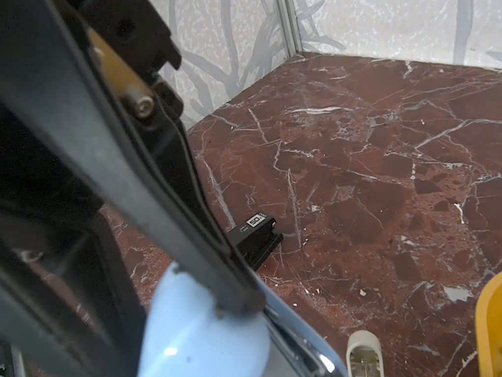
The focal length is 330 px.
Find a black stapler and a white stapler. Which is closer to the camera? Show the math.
Black stapler: at (255, 235), depth ≈ 35.7 cm
White stapler: at (365, 374), depth ≈ 21.2 cm
Comparison: 21.2 < 35.7
Closer to the camera: white stapler
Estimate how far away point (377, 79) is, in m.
0.586
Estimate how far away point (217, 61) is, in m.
0.736
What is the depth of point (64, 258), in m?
0.105
